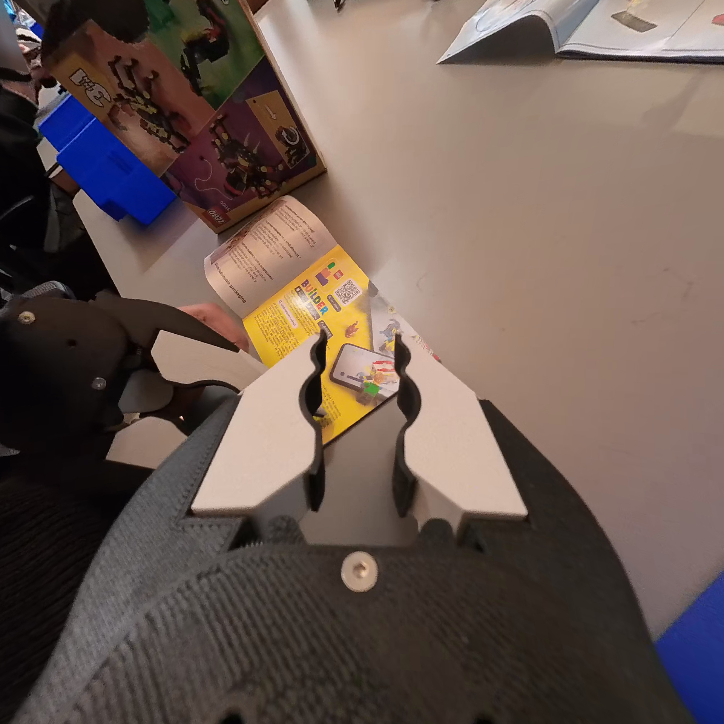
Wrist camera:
Q1. Estimate how far from the lens the blue bin near (106, 168) is. I need it in cm. No need to be exact.
A1. 35cm

Q2. hey which is further back, the spot at (36, 166) or the printed set box near (188, 109)
A2. The spot at (36, 166)

Q3. For this image, determine the depth of the grey table near (529, 235). I need it in cm. No need to be exact.
A3. 20cm

Q4. Which is further into the scene, the spot at (100, 136) or the spot at (252, 477)?
A4. The spot at (100, 136)

Q5. what is distance of the spot at (203, 85) to the camera
I need it in cm. No need to be exact.
A5. 23cm

Q6. Please determine whether the spot at (612, 29) is closer to the camera than the spot at (313, 29).
A6. Yep

